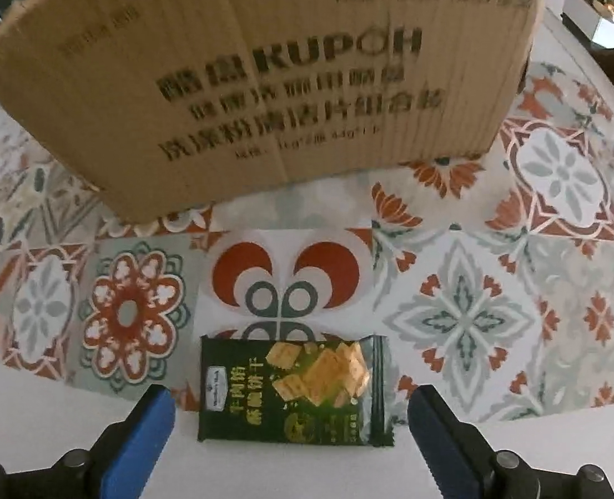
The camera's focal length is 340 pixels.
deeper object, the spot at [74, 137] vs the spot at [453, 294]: spot at [453, 294]
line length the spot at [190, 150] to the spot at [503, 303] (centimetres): 16.8
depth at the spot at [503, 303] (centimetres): 15.0
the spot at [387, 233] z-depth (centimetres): 17.4
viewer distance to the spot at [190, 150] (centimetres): 14.9
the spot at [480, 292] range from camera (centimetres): 15.4
